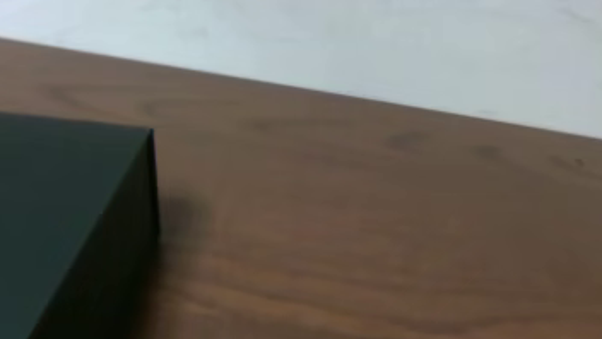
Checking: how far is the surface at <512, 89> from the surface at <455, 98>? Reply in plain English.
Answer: Straight-line distance, the surface at <512, 89> to the surface at <455, 98>: 6.0 centimetres.
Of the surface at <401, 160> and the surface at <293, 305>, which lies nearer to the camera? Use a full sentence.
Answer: Of the surface at <401, 160> and the surface at <293, 305>, the camera is closer to the surface at <293, 305>.
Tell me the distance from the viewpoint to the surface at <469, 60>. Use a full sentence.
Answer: The surface at <469, 60> sits 56.0 centimetres from the camera.
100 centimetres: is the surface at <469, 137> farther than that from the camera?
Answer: No.
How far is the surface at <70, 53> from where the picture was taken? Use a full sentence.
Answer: The depth at the surface at <70, 53> is 64.1 centimetres.
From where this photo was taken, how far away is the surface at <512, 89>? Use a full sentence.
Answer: The camera sees the surface at <512, 89> at a depth of 56.6 centimetres.
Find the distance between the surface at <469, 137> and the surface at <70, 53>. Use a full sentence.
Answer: In the real scene, the surface at <469, 137> and the surface at <70, 53> are separated by 43.9 centimetres, point to point.
